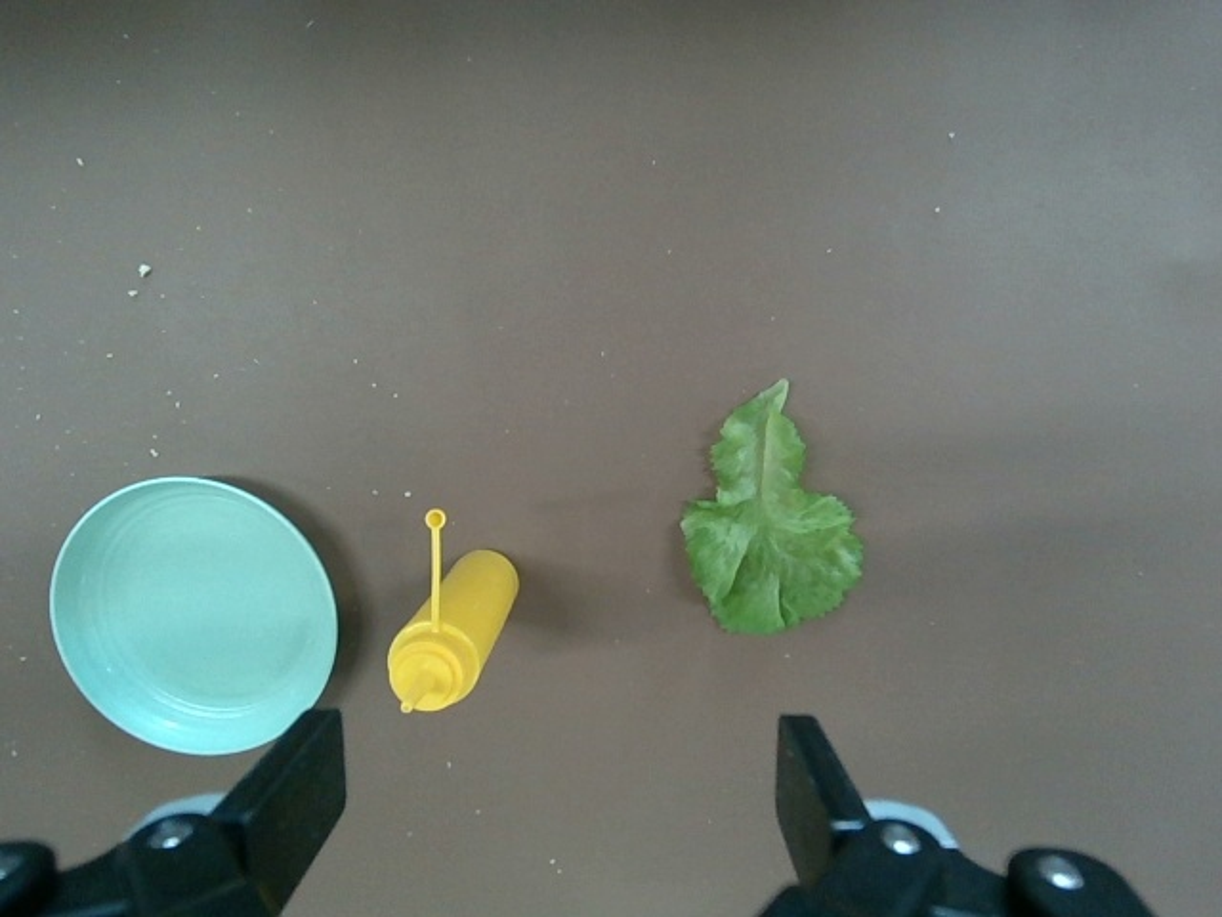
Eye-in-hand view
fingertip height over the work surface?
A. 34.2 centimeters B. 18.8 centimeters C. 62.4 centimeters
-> A
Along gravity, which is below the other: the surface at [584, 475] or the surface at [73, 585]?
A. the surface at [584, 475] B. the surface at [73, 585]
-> A
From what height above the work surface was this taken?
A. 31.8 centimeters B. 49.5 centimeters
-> B
